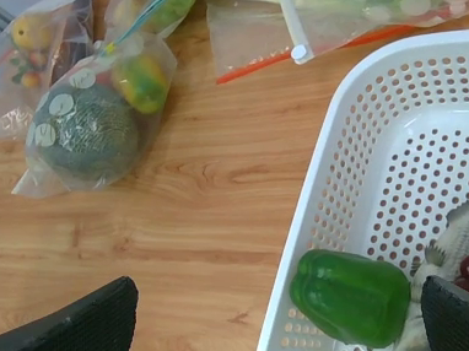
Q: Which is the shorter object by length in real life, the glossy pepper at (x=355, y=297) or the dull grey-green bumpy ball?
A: the glossy pepper
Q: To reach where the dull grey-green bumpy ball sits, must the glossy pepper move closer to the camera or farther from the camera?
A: farther
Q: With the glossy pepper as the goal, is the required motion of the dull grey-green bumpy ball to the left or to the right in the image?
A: right
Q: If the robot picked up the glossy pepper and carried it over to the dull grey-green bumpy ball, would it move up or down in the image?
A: up
